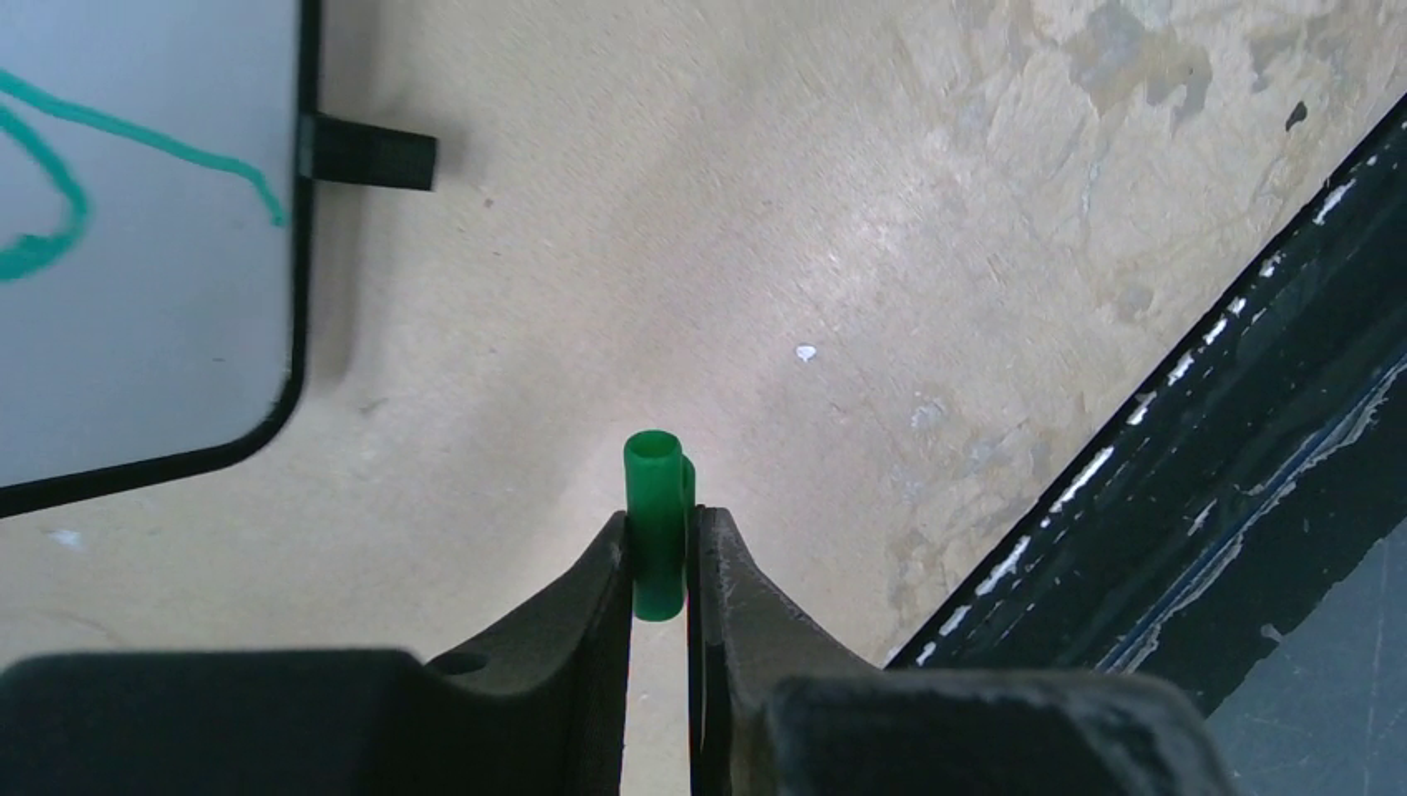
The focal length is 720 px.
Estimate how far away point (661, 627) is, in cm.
22.8
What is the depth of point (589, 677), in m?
0.074
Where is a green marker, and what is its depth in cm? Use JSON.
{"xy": [657, 463], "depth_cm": 13.0}
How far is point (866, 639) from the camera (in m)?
0.242
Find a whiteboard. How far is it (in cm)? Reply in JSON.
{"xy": [148, 282], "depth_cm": 13.6}
